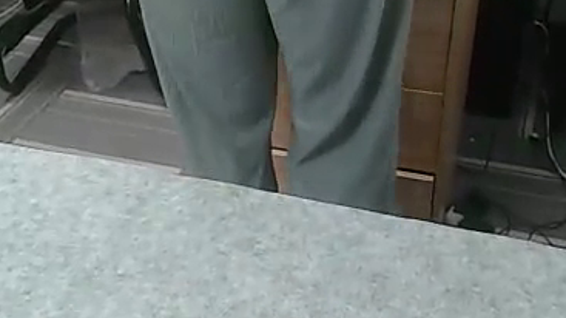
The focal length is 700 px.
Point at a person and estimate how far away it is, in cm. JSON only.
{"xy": [270, 14], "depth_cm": 84.2}
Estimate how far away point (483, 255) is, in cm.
52.8
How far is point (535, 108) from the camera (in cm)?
160.8
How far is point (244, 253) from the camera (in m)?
0.533
